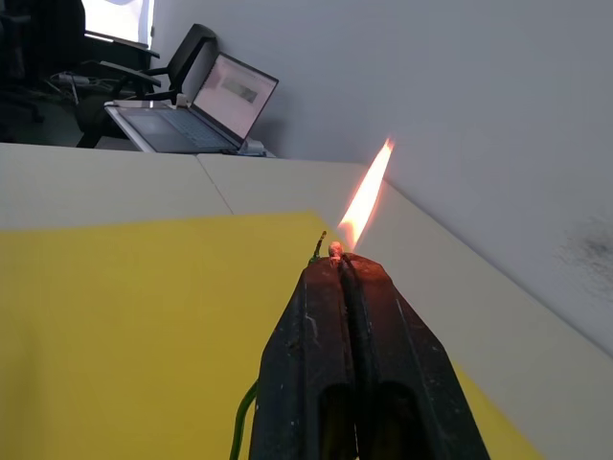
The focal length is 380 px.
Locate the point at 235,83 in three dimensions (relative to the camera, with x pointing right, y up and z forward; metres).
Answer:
(-0.214, 0.425, 1.111)

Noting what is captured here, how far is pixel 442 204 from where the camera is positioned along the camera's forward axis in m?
0.686

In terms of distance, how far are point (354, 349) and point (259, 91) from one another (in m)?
1.072

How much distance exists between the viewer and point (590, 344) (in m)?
0.493

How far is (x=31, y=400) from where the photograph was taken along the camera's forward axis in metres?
0.220

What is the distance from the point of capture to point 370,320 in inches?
2.72

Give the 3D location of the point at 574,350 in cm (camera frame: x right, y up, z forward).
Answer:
(33.8, -15.6, 46.7)

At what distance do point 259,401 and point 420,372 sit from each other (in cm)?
2.7

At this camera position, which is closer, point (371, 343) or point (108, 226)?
point (371, 343)

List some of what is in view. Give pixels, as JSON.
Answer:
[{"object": "green candle", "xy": [241, 422]}]

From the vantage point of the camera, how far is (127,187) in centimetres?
46.6

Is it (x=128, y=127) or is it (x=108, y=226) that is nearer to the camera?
(x=108, y=226)

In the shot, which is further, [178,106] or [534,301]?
[178,106]

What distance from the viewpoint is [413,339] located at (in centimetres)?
6.7

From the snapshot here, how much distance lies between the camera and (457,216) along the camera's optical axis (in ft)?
2.175

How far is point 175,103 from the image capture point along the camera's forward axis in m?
1.306

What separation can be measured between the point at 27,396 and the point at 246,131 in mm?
906

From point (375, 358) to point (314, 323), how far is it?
0.48 inches
